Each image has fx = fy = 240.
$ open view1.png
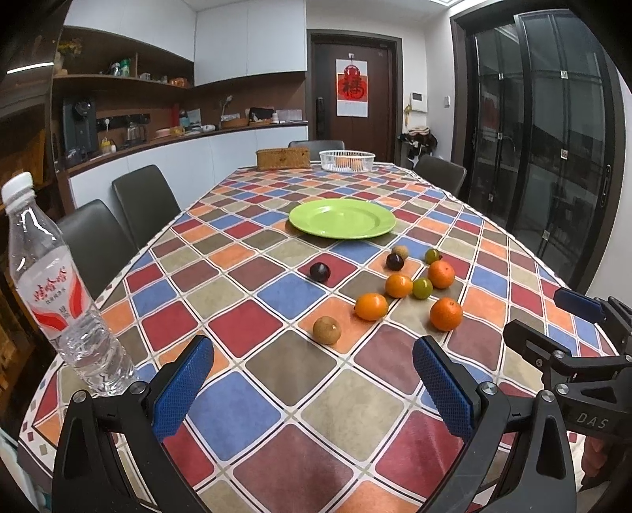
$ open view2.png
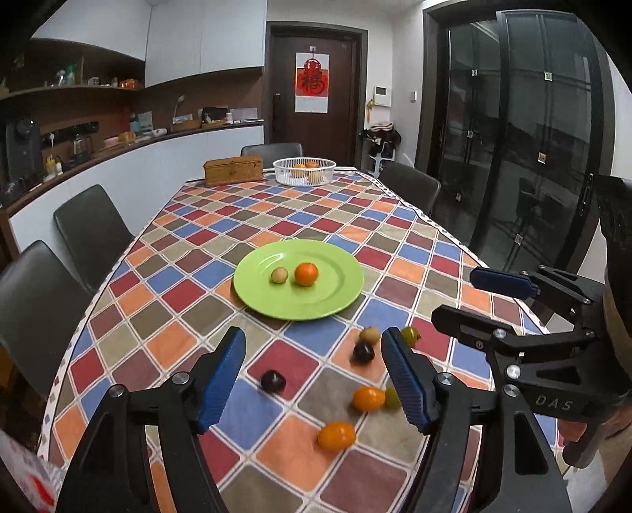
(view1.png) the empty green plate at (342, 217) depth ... 52.3 cm
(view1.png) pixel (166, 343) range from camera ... 23.8 cm
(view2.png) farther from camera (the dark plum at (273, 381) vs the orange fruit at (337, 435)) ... the dark plum
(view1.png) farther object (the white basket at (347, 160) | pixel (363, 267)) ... the white basket at (347, 160)
